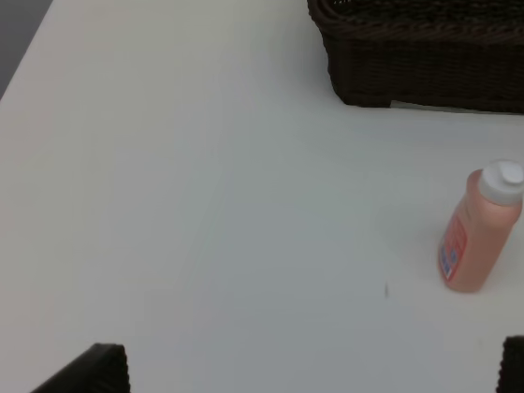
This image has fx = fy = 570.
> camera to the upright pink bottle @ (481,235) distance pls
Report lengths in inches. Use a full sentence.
Looking through the camera, the upright pink bottle @ (481,235) is about 13.9in away.
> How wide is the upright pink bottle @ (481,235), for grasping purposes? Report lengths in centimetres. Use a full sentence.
The real-world width of the upright pink bottle @ (481,235) is close to 3.9cm.
